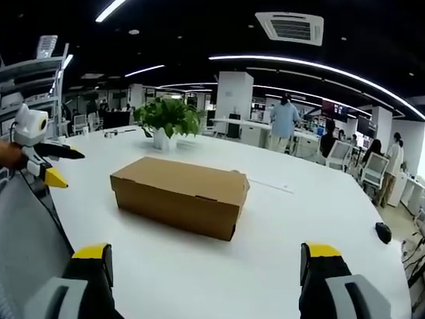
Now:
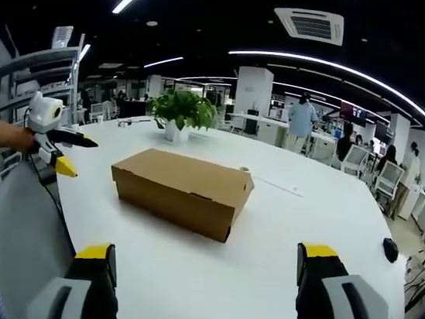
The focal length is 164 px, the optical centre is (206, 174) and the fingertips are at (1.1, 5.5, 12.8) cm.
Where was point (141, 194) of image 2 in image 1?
[141, 202]
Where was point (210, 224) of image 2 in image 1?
[215, 225]
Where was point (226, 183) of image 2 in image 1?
[227, 184]
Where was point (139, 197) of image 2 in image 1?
[140, 205]
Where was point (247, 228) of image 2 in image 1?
[248, 227]
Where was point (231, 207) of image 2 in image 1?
[236, 206]
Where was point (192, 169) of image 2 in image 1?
[191, 174]
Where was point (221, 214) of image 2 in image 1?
[225, 214]
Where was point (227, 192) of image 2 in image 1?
[230, 193]
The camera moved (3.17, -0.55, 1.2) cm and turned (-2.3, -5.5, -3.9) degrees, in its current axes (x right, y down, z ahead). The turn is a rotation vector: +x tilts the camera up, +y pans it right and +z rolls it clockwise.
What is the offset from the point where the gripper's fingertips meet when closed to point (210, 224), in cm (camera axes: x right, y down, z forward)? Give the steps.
Same point in image 1: (215, 225)
Lens distortion: small
Corrected for the turn = (215, 225) rotated by (2.3, 5.5, 3.9) degrees = (227, 219)
Disparity in x = 227 - 210 = 17 px
Pixels from centre = 227 - 206 = 21 px
Depth = (focal length · move right - pixels from centre · move ahead) / disparity = (164 · 3.17 - 21 · 1.2) / 17 = (519.88 - 25.2) / 17 = 494.68 / 17 = 29.1 cm
Right of the camera ≈ 0.9 cm
Down from the camera ≈ 9.3 cm
Offset = (right, down, depth) - fingertips = (0.9, 9.3, 29.1) - (1.1, 5.5, 12.8) = (-0.2, 3.8, 16.3) cm
Between the fingers? no
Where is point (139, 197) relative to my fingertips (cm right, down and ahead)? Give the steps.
Same point in image 1: (140, 205)
Lens distortion: small
Corrected for the turn = (140, 205) rotated by (2.3, 5.5, 3.9) degrees = (156, 193)
Disparity in x = 156 - 139 = 17 px
Pixels from centre = 156 - 206 = -50 px
Depth = (focal length · move right - pixels from centre · move ahead) / disparity = (164 · 3.17 - (-50) · 1.2) / 17 = (519.88 - (-60)) / 17 = 579.88 / 17 = 34.1 cm
Right of the camera ≈ -14.8 cm
Down from the camera ≈ 5.2 cm
Offset = (right, down, depth) - fingertips = (-14.8, 5.2, 34.1) - (1.1, 5.5, 12.8) = (-15.9, -0.3, 21.3) cm
Between the fingers? no
